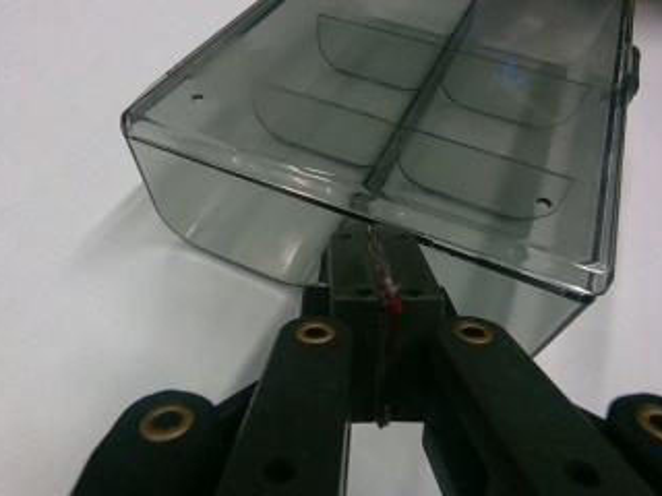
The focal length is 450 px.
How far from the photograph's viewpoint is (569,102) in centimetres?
21.0

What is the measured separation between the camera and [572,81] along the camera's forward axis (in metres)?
0.220

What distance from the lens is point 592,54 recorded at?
0.215 meters

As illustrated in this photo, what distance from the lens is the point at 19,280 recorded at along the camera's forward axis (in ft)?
0.479

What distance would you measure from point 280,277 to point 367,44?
0.496ft

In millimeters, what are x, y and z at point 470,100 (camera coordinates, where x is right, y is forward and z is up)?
(65, 209, 69)

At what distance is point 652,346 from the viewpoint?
5.51 inches

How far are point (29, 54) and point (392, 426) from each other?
0.248 metres

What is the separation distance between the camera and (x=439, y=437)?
73mm

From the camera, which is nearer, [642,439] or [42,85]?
[642,439]

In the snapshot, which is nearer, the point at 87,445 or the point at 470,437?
the point at 470,437

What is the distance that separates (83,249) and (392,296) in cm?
12.5

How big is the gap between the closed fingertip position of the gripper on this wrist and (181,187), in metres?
0.060

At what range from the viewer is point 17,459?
114 mm

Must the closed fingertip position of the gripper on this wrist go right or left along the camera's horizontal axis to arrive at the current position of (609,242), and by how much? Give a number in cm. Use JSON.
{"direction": "right", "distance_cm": 5.1}

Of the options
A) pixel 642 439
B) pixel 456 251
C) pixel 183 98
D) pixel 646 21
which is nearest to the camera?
pixel 642 439

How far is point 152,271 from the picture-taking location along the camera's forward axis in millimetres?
150

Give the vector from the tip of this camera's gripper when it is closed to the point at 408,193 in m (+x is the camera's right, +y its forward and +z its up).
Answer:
(0.021, 0.057, 0.028)

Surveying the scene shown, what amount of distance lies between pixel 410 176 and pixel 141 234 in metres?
0.102

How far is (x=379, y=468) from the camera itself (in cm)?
11.6

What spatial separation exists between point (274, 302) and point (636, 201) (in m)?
0.148

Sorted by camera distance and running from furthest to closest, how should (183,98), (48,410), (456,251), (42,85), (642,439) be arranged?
(42,85) > (183,98) > (48,410) > (456,251) > (642,439)

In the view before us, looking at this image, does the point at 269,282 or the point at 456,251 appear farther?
the point at 269,282

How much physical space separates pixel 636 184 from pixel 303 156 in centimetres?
13.7

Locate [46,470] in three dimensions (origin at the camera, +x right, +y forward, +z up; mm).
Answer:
(-73, 113, -57)

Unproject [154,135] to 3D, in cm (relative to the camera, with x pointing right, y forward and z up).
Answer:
(-4.8, 12.1, 3.1)

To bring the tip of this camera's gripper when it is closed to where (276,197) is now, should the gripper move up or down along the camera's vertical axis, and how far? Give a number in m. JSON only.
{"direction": "up", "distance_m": 0.020}
